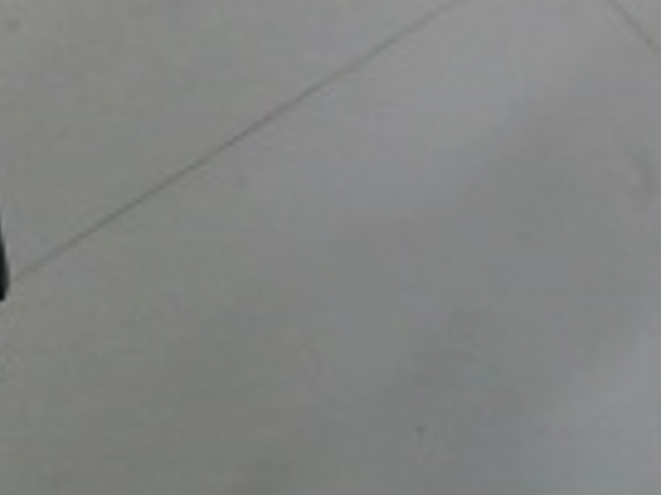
camera depth of the spot at pixel [26, 128] - 18.7 centimetres.
sensor-to-spot at pixel [2, 419] distance - 17.0 centimetres.
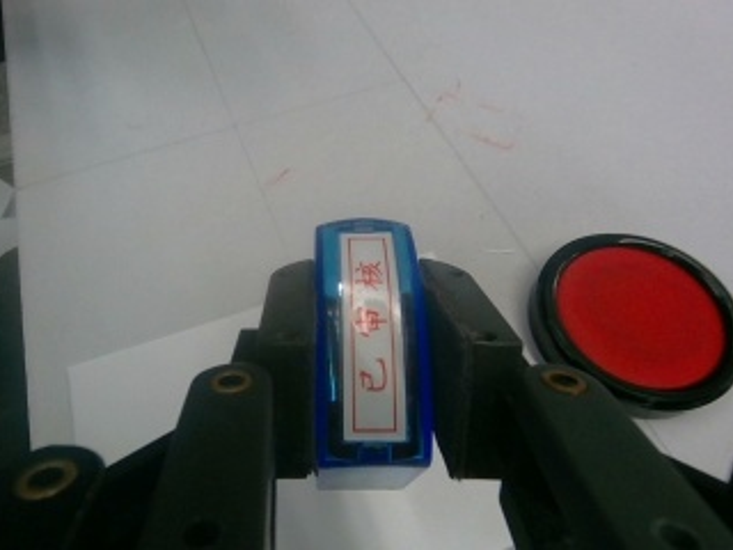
camera depth of the blue stamp at pixel [376, 354] - 7.3 centimetres.
sensor-to-spot at pixel [514, 397] distance - 7.1 centimetres.
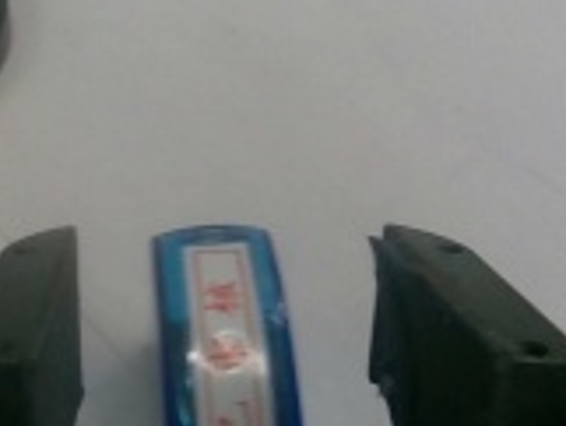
camera depth of the spot at pixel [170, 392] - 10.7 centimetres.
sensor-to-spot at pixel [349, 205] distance - 19.3 centimetres.
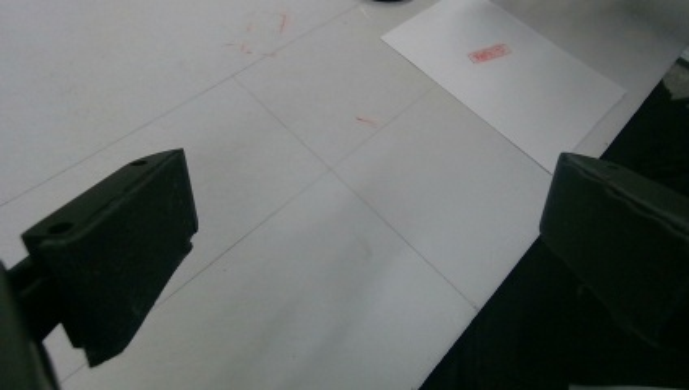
camera depth of the red imprint at pixel [489, 54] - 25.8 centimetres.
sensor-to-spot at pixel [525, 246] distance - 19.2 centimetres.
